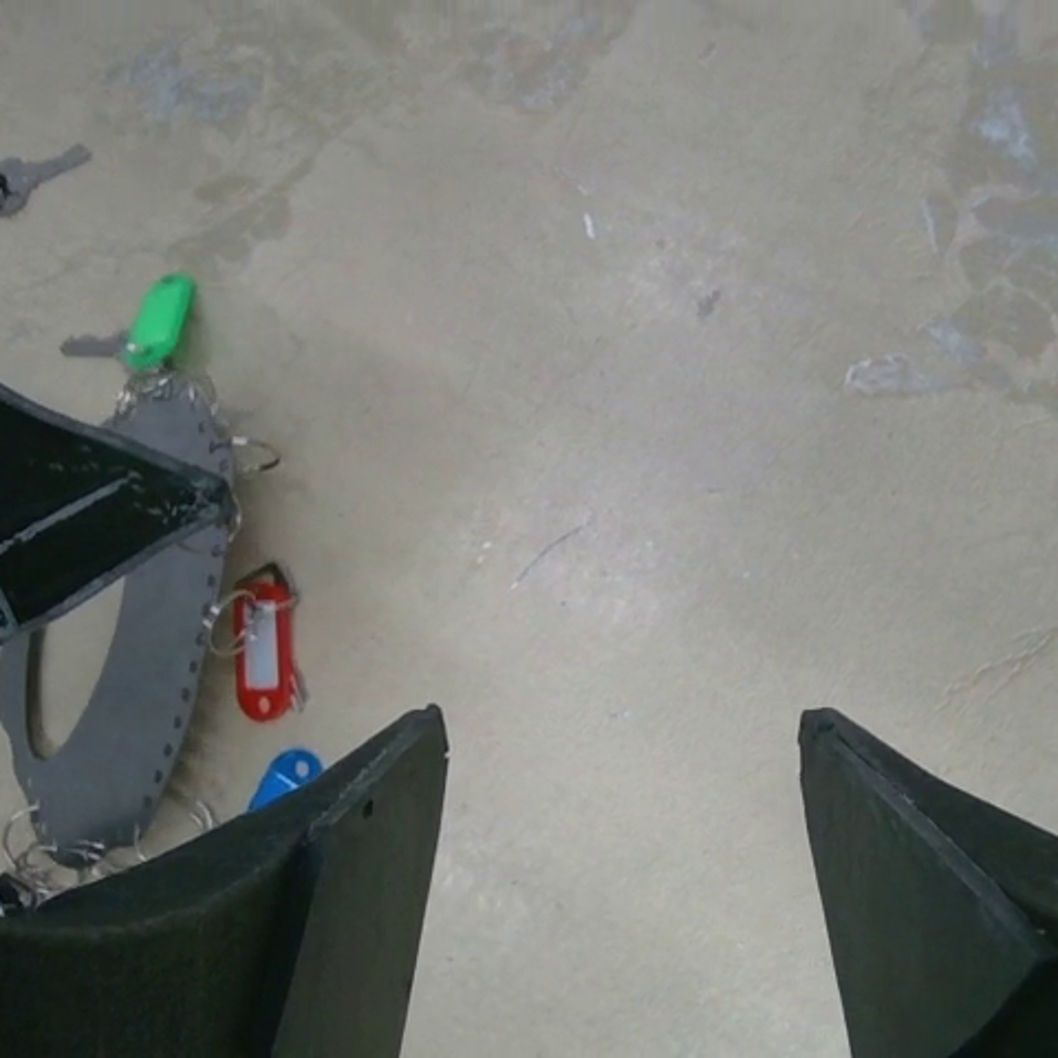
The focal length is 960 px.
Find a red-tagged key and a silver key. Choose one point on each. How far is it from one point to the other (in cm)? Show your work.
Red-tagged key: at (270, 688), depth ≈ 33.6 cm
Silver key: at (23, 175), depth ≈ 40.4 cm
Gap in the image plane ≈ 24.7 cm
Depth gap = 40.4 − 33.6 = 6.8 cm
Total distance = √(gap in the image plane² + depth gap²) = √(24.7² + 6.8²) = 25.6 cm
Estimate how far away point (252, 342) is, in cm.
36.2
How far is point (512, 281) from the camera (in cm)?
33.9
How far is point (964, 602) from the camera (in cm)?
28.5
